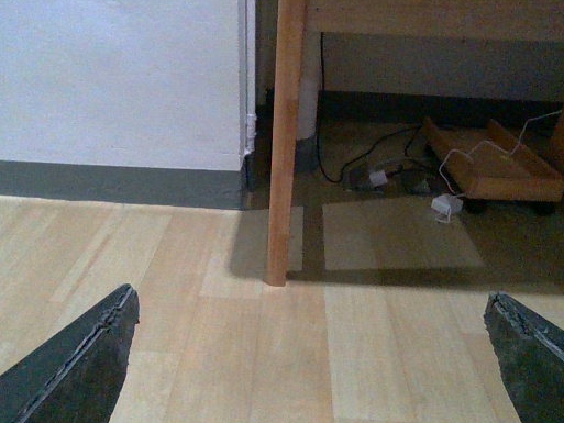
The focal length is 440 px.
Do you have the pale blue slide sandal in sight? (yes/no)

No.

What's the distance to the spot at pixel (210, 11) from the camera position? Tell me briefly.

The spot at pixel (210, 11) sits 0.89 m from the camera.

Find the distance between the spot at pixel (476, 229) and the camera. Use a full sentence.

From the viewpoint of this photo, the spot at pixel (476, 229) is 1.12 m away.

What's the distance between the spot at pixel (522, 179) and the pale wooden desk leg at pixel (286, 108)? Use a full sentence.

A string stretched from the spot at pixel (522, 179) to the pale wooden desk leg at pixel (286, 108) would measure 0.75 m.

